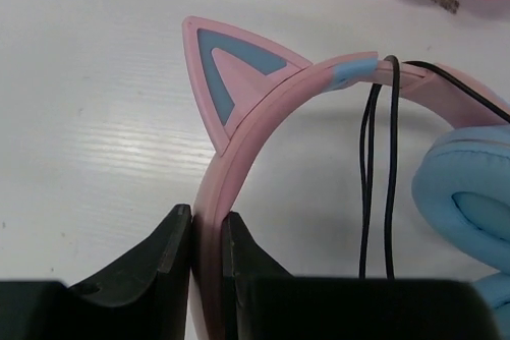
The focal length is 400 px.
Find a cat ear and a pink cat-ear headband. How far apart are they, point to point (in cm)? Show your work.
Cat ear: at (235, 66), depth ≈ 14.8 cm
Pink cat-ear headband: at (248, 81), depth ≈ 14.7 cm
Gap across the image ≈ 0.8 cm
Depth gap = 14.8 - 14.7 = 0.1 cm
Total distance = √(gap across the image² + depth gap²) = √(0.8² + 0.1²) = 0.8 cm
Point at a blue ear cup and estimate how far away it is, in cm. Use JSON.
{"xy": [482, 178], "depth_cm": 17.5}
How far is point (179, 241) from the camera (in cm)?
11.0
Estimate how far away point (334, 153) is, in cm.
29.0
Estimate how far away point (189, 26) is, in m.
0.147
